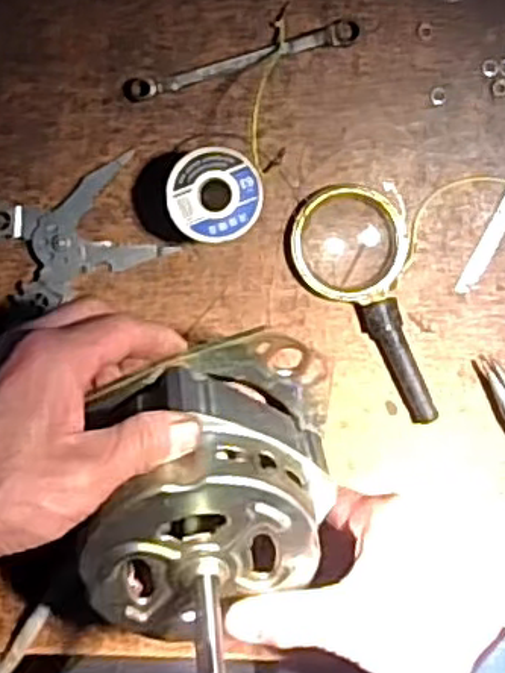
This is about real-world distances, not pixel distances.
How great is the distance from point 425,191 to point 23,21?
26.3 cm

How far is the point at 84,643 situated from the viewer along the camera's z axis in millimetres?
544

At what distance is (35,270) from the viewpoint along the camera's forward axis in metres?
0.507

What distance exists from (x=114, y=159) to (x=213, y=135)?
2.39 inches

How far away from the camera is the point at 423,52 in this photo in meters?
0.493

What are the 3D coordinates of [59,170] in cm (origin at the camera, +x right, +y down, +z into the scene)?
(-11.5, -10.0, 50.1)

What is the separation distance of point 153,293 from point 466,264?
19.1 centimetres

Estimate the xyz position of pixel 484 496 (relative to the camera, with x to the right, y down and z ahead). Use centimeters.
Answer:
(14.4, 9.6, 54.4)

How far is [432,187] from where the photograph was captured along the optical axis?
507mm

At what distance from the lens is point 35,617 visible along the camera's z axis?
0.523m

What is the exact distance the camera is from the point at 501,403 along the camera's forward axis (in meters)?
0.518

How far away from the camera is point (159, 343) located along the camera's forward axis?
413 mm

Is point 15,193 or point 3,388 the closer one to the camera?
point 3,388

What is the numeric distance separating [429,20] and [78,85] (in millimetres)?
218

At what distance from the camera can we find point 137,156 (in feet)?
1.643

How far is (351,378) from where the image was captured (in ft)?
1.717

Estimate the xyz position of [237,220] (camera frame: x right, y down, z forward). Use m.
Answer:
(-0.008, -0.065, 0.461)

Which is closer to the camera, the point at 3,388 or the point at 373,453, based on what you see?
the point at 3,388

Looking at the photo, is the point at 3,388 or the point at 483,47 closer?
the point at 3,388

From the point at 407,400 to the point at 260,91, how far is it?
20.6cm

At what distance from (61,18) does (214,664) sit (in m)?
0.356
